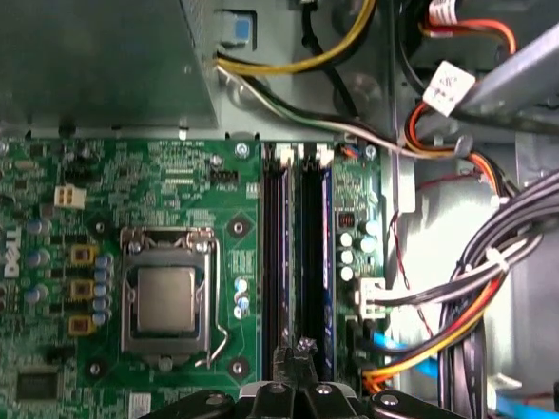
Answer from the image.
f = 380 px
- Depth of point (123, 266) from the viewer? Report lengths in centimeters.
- Looks like 19.7cm.
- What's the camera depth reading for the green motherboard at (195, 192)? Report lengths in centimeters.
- Depth: 20.8cm.
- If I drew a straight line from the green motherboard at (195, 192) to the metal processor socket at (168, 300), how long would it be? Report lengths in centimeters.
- Approximately 6.0cm.
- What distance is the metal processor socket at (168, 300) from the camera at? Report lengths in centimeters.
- 19.6cm, roughly.
